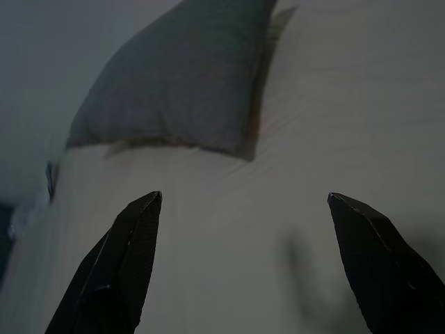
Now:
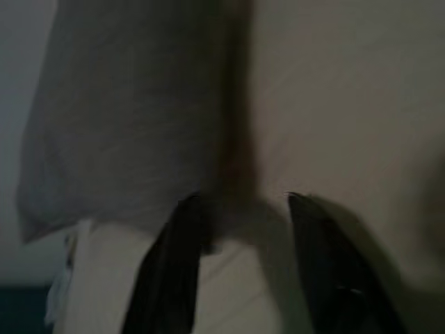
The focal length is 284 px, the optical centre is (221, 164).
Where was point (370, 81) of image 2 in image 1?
[307, 130]
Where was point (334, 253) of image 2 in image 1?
on the gripper
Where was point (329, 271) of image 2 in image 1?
on the gripper
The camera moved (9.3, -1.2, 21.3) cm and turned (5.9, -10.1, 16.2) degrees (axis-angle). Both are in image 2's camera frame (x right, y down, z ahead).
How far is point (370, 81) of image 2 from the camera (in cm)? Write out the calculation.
Same point in image 1: (307, 130)
Lens distortion: small
Without the rotation = (307, 130) rotated by (-5.9, 10.1, -16.2) degrees = (353, 127)
Shift in y = 127 - 81 = 46 px
Pixels from centre = 127 - 164 = -37 px
Depth = (focal length * move down - pixels from centre * move ahead) / shift = (284 * (-1.2) - (-37) * 21.3) / 46 = (-340.8 - (-788.1)) / 46 = 447.3 / 46 = 9.7 cm
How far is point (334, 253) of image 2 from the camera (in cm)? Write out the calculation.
Same point in image 1: it moves with the camera, so can't triangulate
Depth ~ 7.8 cm
